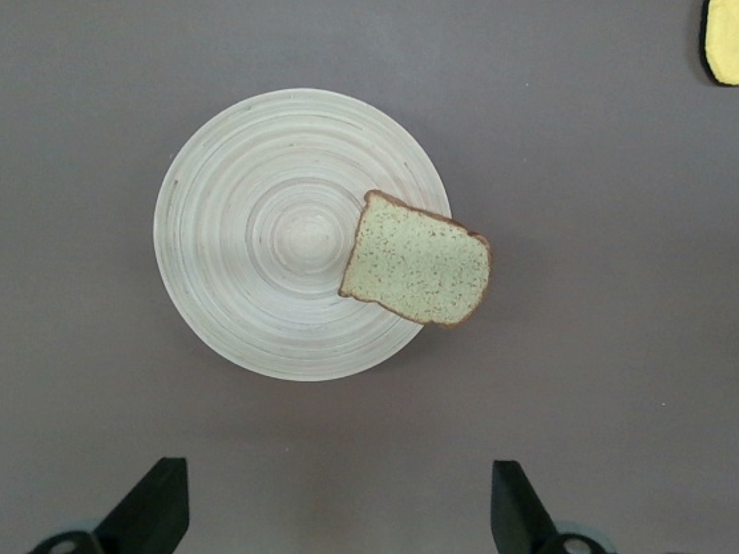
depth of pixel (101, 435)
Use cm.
61.1 centimetres
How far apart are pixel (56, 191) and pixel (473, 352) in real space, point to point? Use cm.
48.7 centimetres
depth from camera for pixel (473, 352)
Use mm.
597 millimetres
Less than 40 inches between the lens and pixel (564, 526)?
yep
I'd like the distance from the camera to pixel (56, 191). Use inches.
21.3 inches
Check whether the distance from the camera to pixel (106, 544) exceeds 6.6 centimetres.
yep
